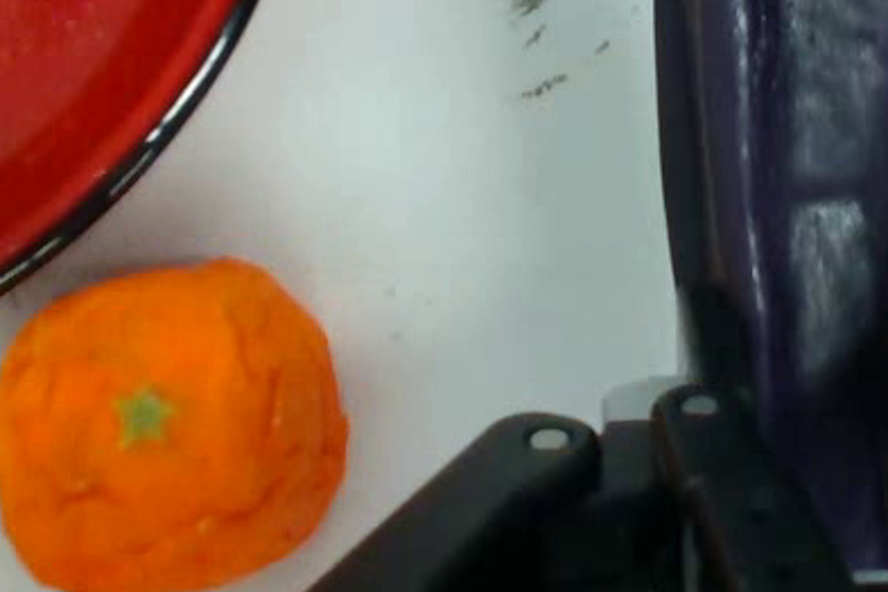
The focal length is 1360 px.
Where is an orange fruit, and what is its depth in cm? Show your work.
Location: (170, 428)
Edges: (141, 275), (194, 589)
Size in pixels = √((194 − 141)² + (589 − 275)²) = 318 px
Physical size ≈ 5.3 cm
Distance from the camera = focal length × physical size ÷ size in pixels = 1360 × 5.3 ÷ 318 = 22.7 cm
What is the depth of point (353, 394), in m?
0.271
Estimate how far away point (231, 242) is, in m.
0.275
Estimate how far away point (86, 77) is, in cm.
27.3
